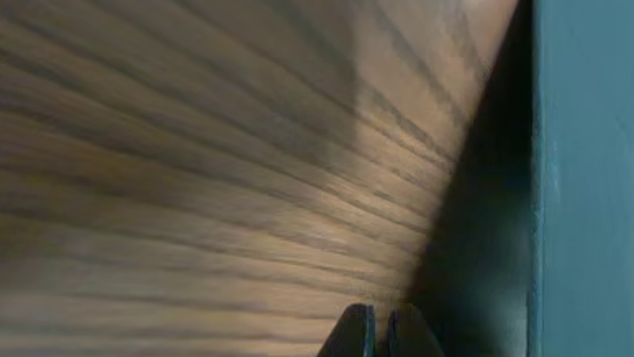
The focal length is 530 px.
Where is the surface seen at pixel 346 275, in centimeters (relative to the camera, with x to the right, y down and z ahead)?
(0.8, 2.7, 14.9)

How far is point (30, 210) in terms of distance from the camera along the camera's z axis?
0.278ft

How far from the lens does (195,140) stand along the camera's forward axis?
0.098m

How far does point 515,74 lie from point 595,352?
93 mm

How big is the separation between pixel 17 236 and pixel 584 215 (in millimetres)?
153

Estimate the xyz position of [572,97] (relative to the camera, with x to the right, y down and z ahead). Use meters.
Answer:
(0.082, -0.026, 0.161)

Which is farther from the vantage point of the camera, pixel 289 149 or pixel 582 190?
pixel 582 190

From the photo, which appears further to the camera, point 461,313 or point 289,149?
point 461,313

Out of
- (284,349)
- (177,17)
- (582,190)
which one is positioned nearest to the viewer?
(177,17)

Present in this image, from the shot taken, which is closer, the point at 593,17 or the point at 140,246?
the point at 140,246

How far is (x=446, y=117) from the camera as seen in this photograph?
0.149 metres

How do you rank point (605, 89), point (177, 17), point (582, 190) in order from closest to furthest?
1. point (177, 17)
2. point (582, 190)
3. point (605, 89)

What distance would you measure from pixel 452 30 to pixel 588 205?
81 mm

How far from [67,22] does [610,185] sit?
0.667 ft

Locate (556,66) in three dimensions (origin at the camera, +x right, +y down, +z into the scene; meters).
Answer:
(0.070, -0.033, 0.148)

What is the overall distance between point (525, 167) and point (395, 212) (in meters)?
0.078

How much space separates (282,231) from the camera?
12.4 cm

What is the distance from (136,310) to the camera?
10.6 centimetres

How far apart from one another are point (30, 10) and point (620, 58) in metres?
0.219

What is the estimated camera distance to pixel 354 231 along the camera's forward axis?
0.143 meters

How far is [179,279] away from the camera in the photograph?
0.110 m

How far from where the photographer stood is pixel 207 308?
0.388 feet

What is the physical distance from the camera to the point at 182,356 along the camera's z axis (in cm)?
12.0
